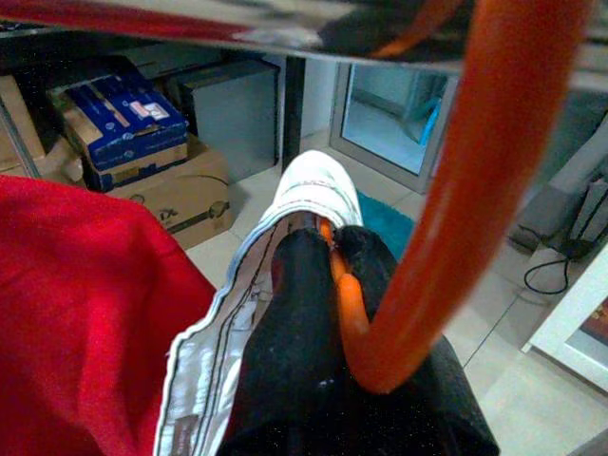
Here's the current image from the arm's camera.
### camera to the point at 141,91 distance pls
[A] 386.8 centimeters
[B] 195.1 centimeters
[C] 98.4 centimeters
C

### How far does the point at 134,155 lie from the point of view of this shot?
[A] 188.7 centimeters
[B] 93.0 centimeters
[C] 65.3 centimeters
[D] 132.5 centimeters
B

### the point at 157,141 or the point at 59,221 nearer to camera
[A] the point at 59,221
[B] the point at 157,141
A

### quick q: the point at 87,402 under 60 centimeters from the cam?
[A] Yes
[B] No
A

